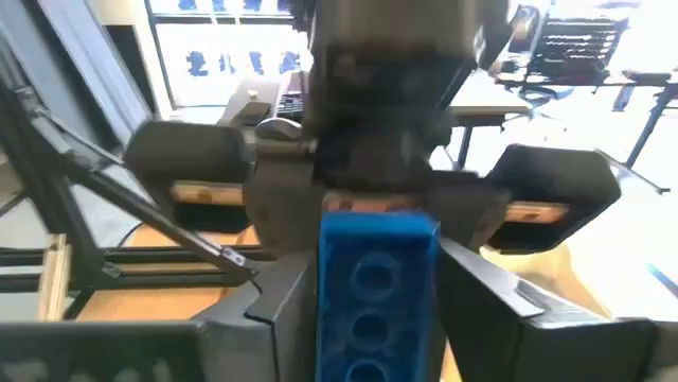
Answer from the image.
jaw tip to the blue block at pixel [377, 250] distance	1.2 cm
